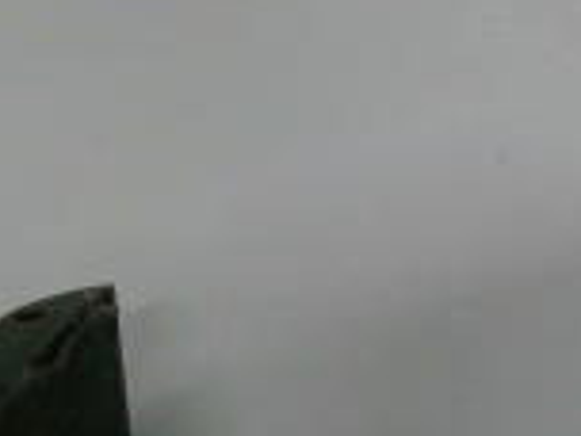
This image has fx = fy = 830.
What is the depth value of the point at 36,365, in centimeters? 7.9 centimeters.
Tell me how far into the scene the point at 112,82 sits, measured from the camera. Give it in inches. 5.7 inches.
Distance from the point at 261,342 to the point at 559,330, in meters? 0.042 meters.
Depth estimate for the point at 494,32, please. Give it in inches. 5.6 inches.
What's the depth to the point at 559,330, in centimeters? 11.3 centimeters.
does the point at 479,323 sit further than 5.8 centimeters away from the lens Yes.
